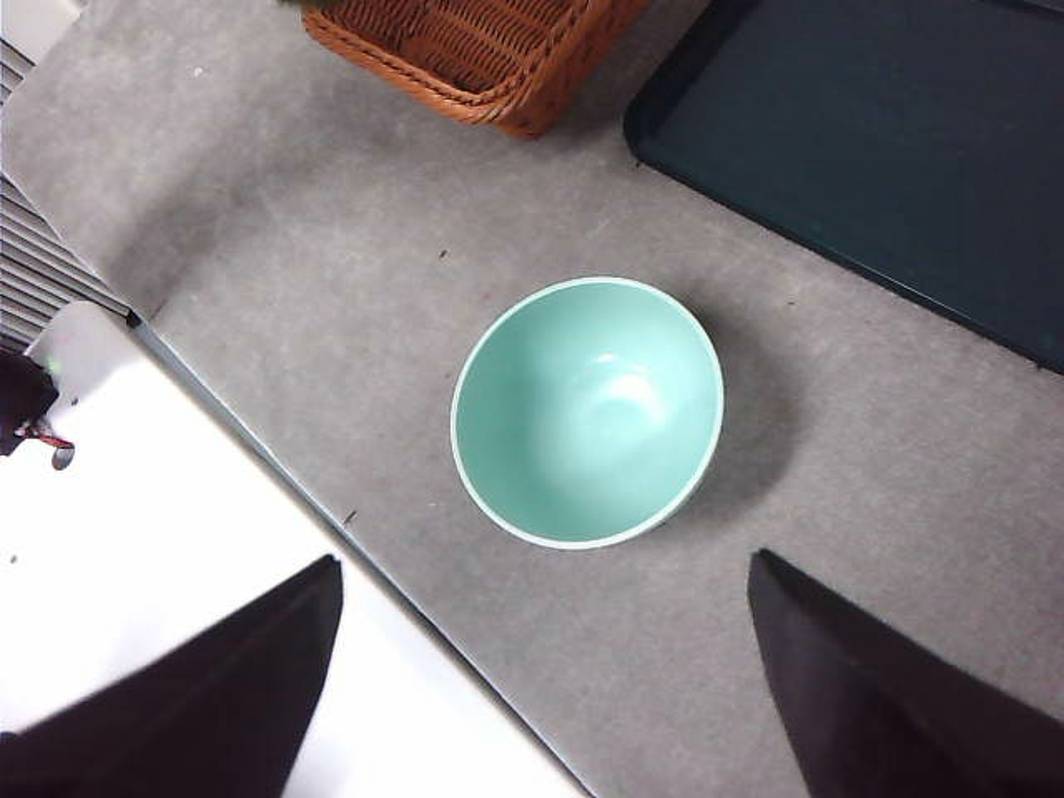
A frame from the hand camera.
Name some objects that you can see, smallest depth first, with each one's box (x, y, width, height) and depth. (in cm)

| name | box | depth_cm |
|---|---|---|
| black tray | [625, 0, 439, 372] | 35.6 |
| mint green bowl | [451, 278, 272, 271] | 36.8 |
| brown wicker basket | [303, 0, 344, 138] | 45.8 |

